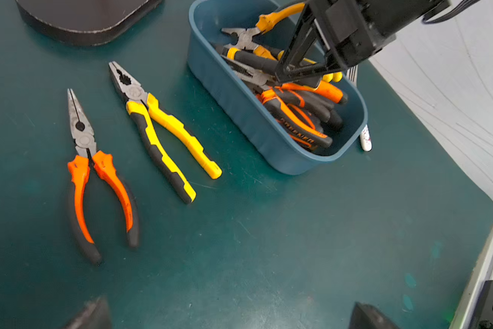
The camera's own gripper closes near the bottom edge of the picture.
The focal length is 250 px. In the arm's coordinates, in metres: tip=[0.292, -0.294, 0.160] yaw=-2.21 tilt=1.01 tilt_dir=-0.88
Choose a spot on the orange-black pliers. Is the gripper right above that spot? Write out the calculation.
Orange-black pliers: pixel (81, 132)
Spot straight below the gripper: (168, 320)
Error right in the picture ≈ -0.100 m
Error up in the picture ≈ 0.148 m
Picture right, in the arm's axes = (cos(yaw), sin(yaw)) = (cos(-2.21), sin(-2.21)) = (-0.597, -0.803)
Picture up, in the arm's axes = (-sin(yaw), cos(yaw)) = (0.803, -0.597)
Move = error right × picture right + error up × picture up = -0.100 × (-0.597, -0.803) + 0.148 × (0.803, -0.597) = (0.179, -0.008) m
Target = tip + move = (0.292, -0.294) + (0.179, -0.008) = (0.471, -0.302) m
Distance to move = √(0.179² + (-0.008)²) = 0.179 m
Lined up (within 0.02 m)? 0.179 ≥ 0.02, so no
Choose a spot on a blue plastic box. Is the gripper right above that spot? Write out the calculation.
Blue plastic box: pixel (235, 7)
Spot straight below the gripper: (168, 320)
Error right in the picture ≈ 0.046 m
Error up in the picture ≈ 0.364 m
Picture right, in the arm's axes = (cos(yaw), sin(yaw)) = (cos(-2.21), sin(-2.21)) = (-0.597, -0.803)
Picture up, in the arm's axes = (-sin(yaw), cos(yaw)) = (0.803, -0.597)
Move = error right × picture right + error up × picture up = 0.046 × (-0.597, -0.803) + 0.364 × (0.803, -0.597) = (0.265, -0.254) m
Target = tip + move = (0.292, -0.294) + (0.265, -0.254) = (0.557, -0.548) m
Distance to move = √(0.265² + (-0.254)²) = 0.367 m
Lined up (within 0.02 m)? 0.367 ≥ 0.02, so no
